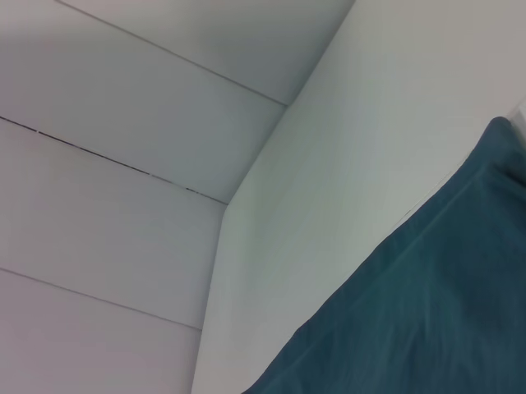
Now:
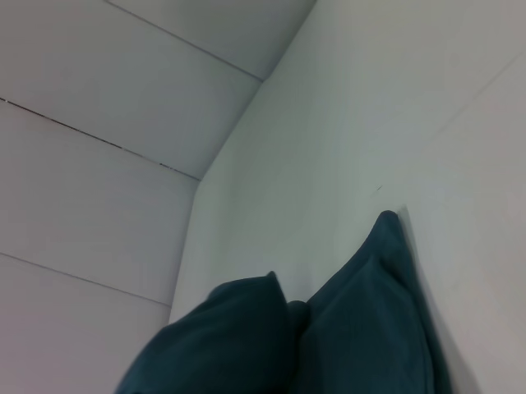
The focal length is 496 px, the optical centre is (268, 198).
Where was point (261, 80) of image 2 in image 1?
[286, 105]
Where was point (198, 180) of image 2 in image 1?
[225, 204]
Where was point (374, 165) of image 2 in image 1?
[402, 190]
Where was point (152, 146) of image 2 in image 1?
[179, 172]
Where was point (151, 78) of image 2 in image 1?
[179, 106]
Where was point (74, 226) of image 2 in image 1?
[105, 252]
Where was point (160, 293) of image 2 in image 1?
[189, 317]
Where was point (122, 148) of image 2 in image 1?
[151, 174]
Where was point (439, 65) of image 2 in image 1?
[464, 91]
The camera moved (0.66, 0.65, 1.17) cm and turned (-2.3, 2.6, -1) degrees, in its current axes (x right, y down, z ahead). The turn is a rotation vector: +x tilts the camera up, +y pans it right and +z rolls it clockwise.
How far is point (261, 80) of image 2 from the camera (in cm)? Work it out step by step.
In image 1: (286, 105)
Lens distortion: small
Corrected for the turn = (286, 105) rotated by (2.3, -2.6, 1) degrees = (265, 84)
Disparity in x = 265 − 261 = 4 px, too small to triangulate
Depth ≈ 107.4 cm
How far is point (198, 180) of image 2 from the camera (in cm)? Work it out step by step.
In image 1: (225, 204)
Lens distortion: small
Corrected for the turn = (225, 204) rotated by (2.3, -2.6, 1) degrees = (202, 183)
Disparity in x = 202 − 198 = 4 px, too small to triangulate
Depth ≈ 132.4 cm
